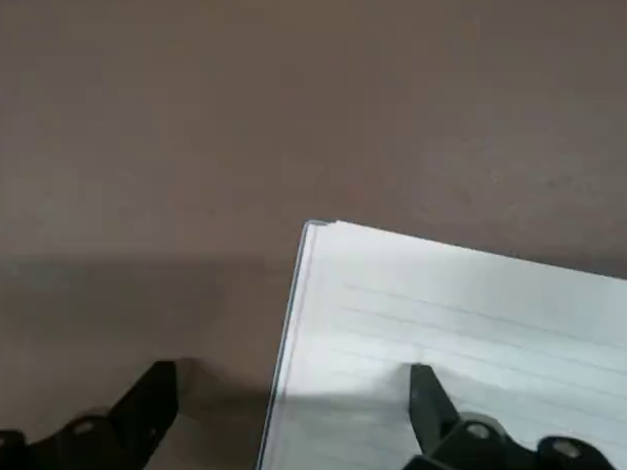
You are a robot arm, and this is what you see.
Next, the distance between the surface at <38, 46> and the lined page at <468, 316>.
The actual distance between the surface at <38, 46> and the lined page at <468, 316> is close to 19.4 cm.
Tell me if the lined page at <468, 316> is nearer to the camera than 9.2 cm. Answer yes or no.
no
How far off is the surface at <38, 46> from whoever took this picture?
The surface at <38, 46> lies at roughly 15.5 cm from the camera.
how far away is the surface at <504, 397> from the camera in this shot
The scene depth at the surface at <504, 397> is 14.0 cm.
How distant is the surface at <513, 436> from the surface at <504, 397>?
The straight-line distance between the surface at <504, 397> and the surface at <513, 436> is 1.5 cm.
How far from the camera would you say the surface at <94, 83> is?
The distance between the lens and the surface at <94, 83> is 15.4 cm.
